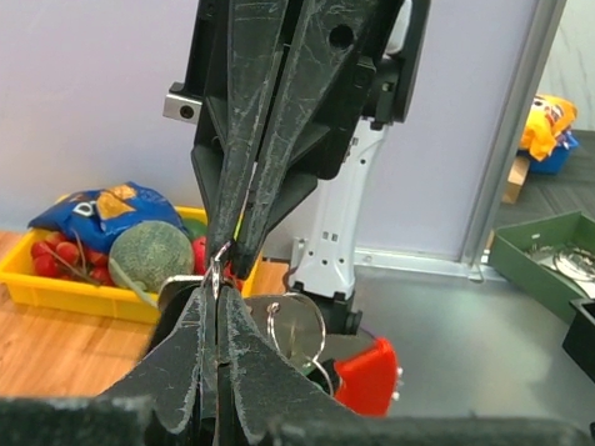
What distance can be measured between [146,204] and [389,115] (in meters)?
0.442

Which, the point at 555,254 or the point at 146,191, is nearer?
the point at 146,191

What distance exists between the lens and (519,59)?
79.2 centimetres

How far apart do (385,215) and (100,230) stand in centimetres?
46.6

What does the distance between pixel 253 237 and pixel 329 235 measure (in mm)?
447

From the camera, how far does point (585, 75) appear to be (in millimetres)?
3827

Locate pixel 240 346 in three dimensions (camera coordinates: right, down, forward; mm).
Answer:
(-11, 24, 103)

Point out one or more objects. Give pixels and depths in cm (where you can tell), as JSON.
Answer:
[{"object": "green tray", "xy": [588, 261], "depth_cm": 97.8}, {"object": "red tag", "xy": [368, 379]}, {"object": "keyring", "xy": [215, 265]}]

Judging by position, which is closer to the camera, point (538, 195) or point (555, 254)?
point (555, 254)

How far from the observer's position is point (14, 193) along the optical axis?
3.118 feet

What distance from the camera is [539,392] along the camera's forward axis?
0.724 m

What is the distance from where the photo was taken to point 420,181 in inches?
35.39

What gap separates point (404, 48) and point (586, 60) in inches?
149.05

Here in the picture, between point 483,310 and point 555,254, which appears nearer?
point 483,310

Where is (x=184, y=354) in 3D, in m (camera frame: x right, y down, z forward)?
(-0.021, 0.024, 0.096)

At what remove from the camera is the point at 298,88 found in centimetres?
17.1

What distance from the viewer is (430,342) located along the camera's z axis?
786mm

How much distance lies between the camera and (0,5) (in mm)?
778
